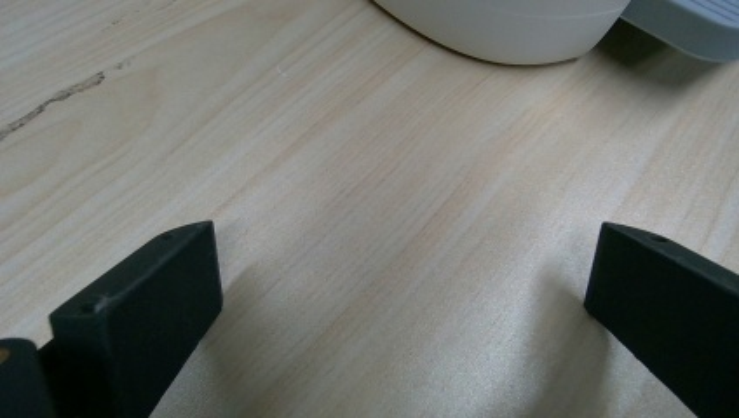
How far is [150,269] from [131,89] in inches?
3.84

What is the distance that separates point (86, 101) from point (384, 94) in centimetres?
10.1

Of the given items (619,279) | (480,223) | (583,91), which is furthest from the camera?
(583,91)

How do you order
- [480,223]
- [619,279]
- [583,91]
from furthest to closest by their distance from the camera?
[583,91] > [480,223] > [619,279]

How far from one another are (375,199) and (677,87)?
0.374 ft

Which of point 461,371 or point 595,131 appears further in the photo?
point 595,131

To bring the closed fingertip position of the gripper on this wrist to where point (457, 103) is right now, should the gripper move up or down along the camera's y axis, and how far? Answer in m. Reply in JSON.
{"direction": "up", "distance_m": 0.043}

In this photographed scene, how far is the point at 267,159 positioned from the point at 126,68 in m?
0.07

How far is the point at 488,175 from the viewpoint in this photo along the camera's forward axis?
11.5 centimetres

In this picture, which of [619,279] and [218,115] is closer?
[619,279]

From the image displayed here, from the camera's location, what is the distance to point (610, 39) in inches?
5.55

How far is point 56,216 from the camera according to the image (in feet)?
0.36

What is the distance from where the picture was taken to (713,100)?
0.421 feet

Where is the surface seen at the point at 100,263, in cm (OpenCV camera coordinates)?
(-7.4, 1.5, 10.3)

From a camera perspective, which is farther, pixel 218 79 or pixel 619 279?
pixel 218 79

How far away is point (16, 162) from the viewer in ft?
0.38

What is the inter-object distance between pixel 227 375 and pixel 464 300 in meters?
0.06

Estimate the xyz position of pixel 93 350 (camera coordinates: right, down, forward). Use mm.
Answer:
(-38, 20, 52)

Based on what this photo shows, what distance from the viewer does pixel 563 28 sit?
11.6cm

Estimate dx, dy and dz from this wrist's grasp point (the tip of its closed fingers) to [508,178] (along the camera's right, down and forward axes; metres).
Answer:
(0.032, -0.017, 0.001)

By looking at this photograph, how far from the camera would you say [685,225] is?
108 mm

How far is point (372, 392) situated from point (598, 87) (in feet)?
0.41

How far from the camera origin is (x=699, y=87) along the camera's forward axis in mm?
131

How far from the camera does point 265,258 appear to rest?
0.10 metres

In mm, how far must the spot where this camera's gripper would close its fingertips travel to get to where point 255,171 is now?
48

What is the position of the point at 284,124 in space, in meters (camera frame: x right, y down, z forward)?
(-0.028, -0.028, 0.123)

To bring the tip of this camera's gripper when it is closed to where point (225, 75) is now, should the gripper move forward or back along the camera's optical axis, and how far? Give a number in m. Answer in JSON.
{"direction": "forward", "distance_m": 0.019}
